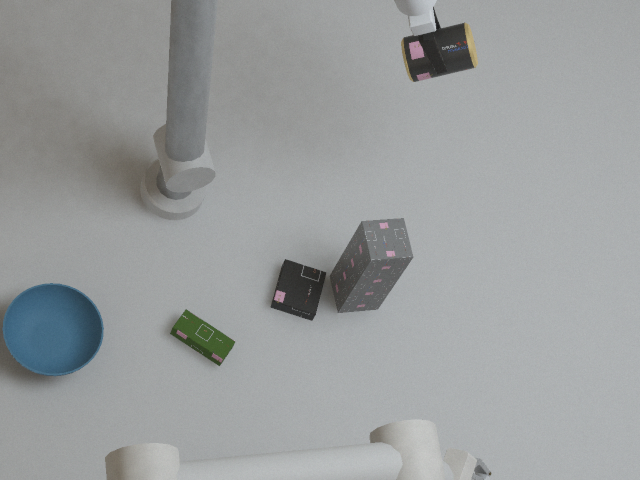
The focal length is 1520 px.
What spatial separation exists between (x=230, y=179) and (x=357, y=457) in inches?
31.86

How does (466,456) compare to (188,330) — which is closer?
(466,456)

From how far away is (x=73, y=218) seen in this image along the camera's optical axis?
256.4cm

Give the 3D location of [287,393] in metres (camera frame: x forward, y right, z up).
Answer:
(2.517, -0.054, -0.254)

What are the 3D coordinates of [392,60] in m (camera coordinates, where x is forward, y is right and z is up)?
(2.876, 0.137, 0.339)

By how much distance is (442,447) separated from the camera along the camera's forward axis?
254.2 centimetres

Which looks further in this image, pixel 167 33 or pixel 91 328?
pixel 167 33

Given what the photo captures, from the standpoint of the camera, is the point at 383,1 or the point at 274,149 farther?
the point at 383,1

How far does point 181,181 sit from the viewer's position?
98.38 inches

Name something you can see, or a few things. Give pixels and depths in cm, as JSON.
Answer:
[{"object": "can", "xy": [449, 47], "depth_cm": 240.6}]

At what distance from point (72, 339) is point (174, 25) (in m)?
0.602

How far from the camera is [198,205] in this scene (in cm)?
260.0

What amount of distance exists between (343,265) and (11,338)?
22.02 inches

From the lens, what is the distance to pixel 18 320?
244.1cm

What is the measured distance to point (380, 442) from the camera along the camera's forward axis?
2044 millimetres

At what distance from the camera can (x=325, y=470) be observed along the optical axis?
196.6 cm

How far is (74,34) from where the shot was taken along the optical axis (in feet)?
8.951

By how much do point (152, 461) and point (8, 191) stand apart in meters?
0.845
